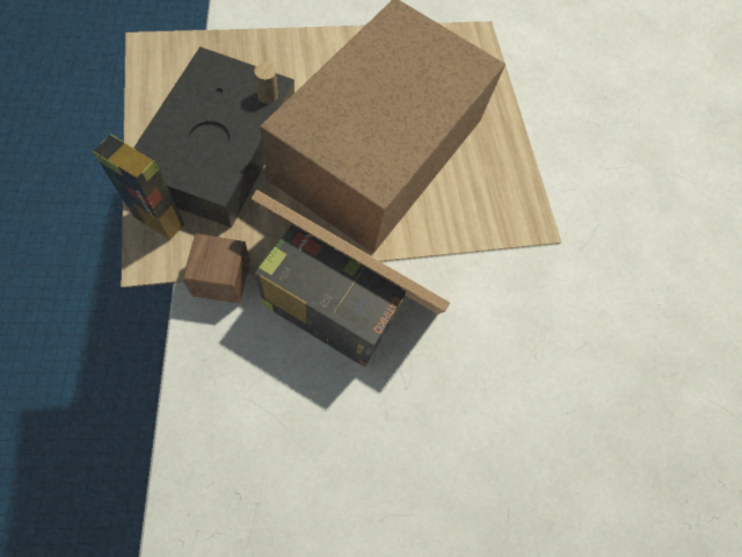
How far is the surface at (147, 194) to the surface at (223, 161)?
8.3 centimeters
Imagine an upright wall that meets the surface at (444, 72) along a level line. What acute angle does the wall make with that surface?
90°
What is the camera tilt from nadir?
23°
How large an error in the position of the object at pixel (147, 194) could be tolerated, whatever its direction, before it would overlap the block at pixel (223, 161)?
0.4 centimeters
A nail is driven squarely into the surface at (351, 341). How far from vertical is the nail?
90°
